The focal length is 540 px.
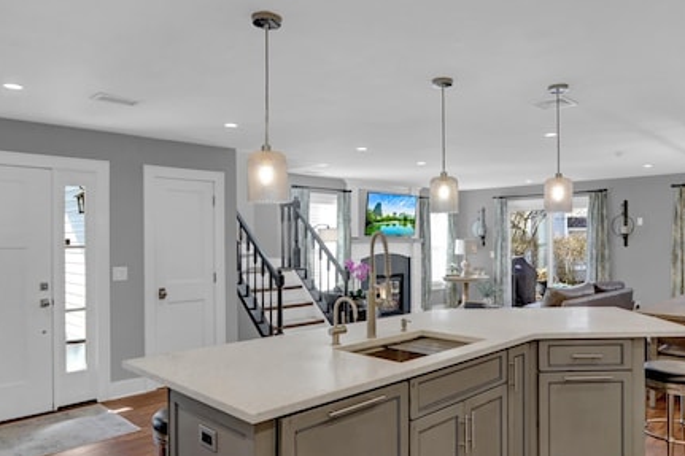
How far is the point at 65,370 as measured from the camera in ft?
16.1

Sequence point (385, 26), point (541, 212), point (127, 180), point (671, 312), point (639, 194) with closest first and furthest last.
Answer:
point (385, 26), point (671, 312), point (127, 180), point (639, 194), point (541, 212)

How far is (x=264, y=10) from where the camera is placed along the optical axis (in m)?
2.42

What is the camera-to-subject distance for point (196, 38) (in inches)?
109

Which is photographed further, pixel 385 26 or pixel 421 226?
pixel 421 226

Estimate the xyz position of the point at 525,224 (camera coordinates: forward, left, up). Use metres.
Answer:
(9.94, -3.48, 0.06)

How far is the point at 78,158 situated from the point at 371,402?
13.0ft

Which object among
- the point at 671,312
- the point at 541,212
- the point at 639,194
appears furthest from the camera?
the point at 541,212

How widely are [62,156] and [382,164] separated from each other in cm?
367

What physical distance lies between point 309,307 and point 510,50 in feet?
14.6

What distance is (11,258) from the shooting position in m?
4.63

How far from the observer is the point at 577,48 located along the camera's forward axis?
274 centimetres

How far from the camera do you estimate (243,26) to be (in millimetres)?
2603

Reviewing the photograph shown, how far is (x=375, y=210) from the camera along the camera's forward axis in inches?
358

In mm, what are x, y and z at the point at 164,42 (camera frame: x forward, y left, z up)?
(2835, 880, 933)

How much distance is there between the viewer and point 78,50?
297 centimetres

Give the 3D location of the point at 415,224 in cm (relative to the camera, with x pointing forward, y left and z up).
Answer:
(982, -136, 6)

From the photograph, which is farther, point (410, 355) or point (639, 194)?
point (639, 194)

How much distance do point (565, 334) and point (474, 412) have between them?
72cm

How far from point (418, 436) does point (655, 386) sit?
1.73 m

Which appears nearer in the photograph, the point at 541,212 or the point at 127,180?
the point at 127,180

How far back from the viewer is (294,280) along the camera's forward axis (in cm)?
711

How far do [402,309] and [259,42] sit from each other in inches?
298
